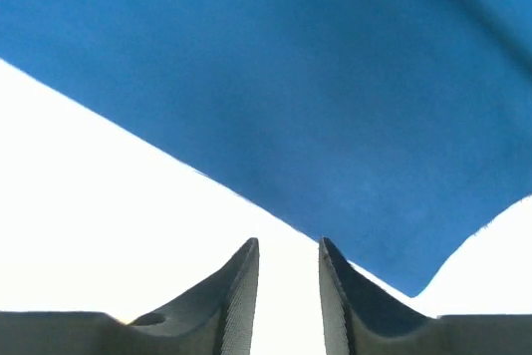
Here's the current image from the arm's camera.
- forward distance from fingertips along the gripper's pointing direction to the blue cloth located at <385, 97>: 6.7 centimetres
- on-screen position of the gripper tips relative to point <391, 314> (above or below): above
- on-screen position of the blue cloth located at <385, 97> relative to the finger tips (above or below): above
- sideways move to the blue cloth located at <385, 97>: right: 4.4 centimetres
